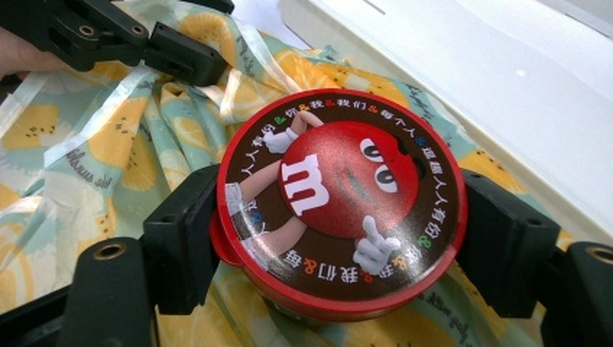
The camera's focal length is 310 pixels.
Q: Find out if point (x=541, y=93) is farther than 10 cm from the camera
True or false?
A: True.
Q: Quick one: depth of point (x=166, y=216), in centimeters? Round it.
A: Maybe 7 cm.
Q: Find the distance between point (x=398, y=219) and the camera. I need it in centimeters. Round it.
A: 8 cm, roughly.
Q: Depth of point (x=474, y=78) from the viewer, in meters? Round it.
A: 0.20 m, roughly.
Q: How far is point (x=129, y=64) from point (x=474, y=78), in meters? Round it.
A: My estimate is 0.20 m.
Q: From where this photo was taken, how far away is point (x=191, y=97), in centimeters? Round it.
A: Point (x=191, y=97) sits about 17 cm away.
